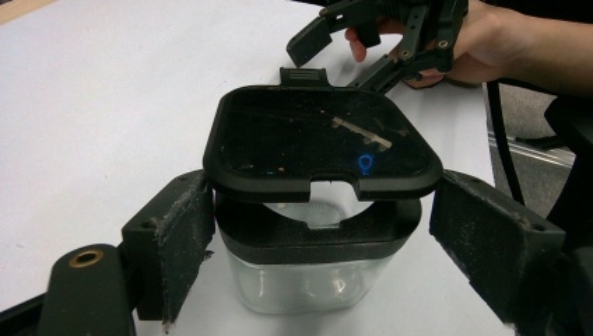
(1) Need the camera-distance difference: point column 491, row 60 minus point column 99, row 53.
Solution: Approx. -0.053 m.
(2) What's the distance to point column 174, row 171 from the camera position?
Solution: Approx. 0.214 m.
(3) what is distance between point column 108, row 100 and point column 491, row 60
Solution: Approx. 0.326 m.
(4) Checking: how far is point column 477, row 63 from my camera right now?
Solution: Approx. 0.264 m.
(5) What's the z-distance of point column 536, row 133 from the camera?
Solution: Approx. 1.253 m.
